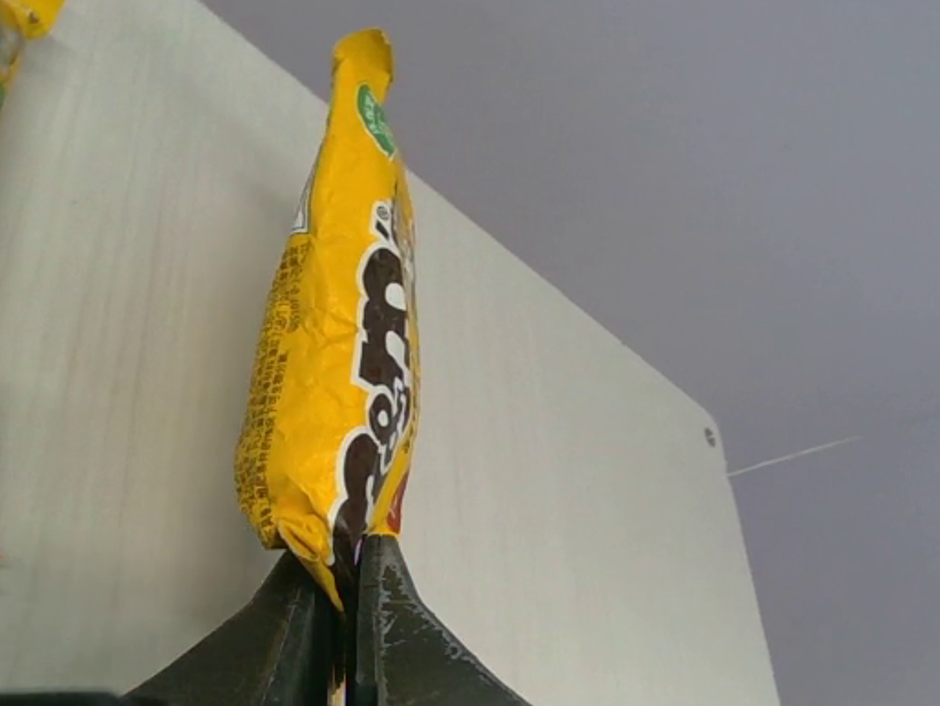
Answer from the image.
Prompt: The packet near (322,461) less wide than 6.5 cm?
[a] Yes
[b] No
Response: [a]

